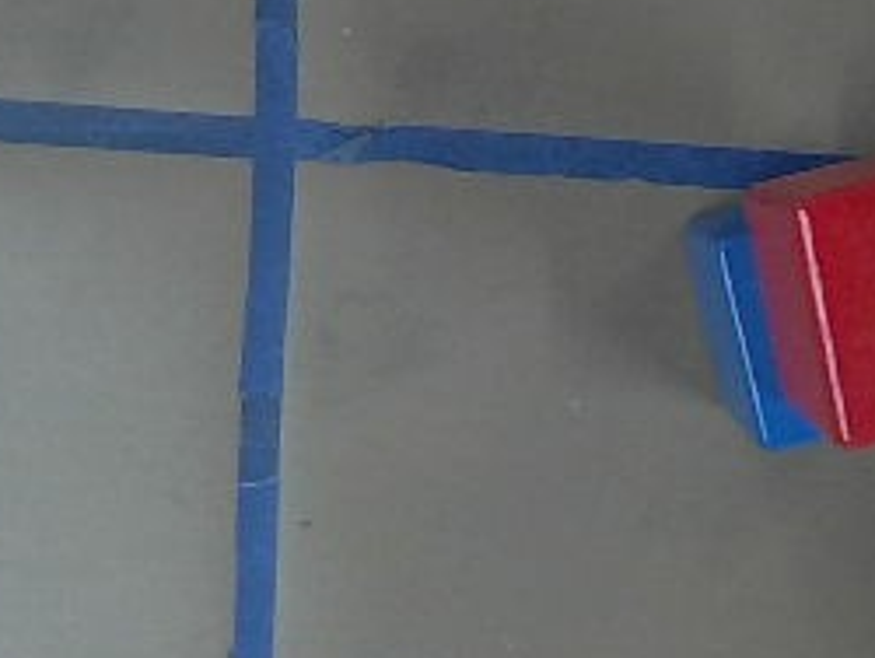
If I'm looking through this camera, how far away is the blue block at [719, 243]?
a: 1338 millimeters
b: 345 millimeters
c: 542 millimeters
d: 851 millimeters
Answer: b
